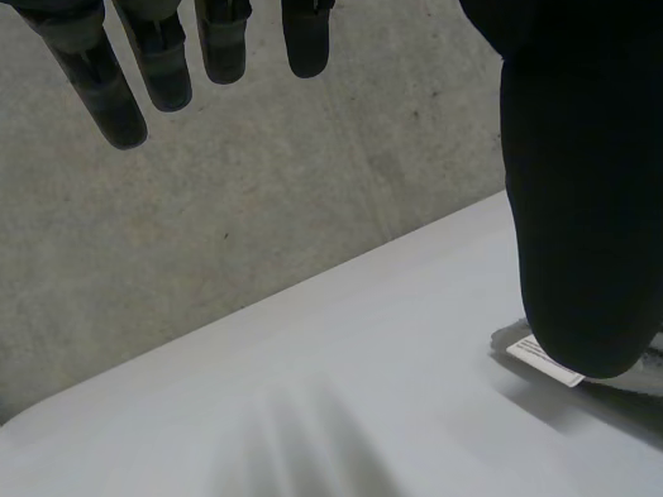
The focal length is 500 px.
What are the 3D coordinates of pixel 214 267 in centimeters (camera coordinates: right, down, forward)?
(-15.7, 2.6, 66.4)

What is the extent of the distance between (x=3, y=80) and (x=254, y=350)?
0.431m

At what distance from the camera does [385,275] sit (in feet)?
1.993

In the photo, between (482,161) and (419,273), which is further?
(482,161)

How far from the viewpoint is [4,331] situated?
1.998 ft

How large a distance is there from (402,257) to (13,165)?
48.9 centimetres

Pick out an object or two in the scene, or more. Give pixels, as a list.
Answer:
- label (545, 355)

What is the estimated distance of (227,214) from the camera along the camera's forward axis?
25.98 inches

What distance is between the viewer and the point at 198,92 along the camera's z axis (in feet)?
2.067

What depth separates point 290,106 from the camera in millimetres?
663

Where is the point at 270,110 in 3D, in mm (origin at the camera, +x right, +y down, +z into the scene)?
(-81, -181, 657)

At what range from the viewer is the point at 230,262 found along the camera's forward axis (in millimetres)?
669

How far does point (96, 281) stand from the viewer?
63.0 centimetres

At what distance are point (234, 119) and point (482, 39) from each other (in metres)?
0.370

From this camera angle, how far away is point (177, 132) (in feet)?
2.073

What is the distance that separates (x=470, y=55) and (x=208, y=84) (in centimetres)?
36.8
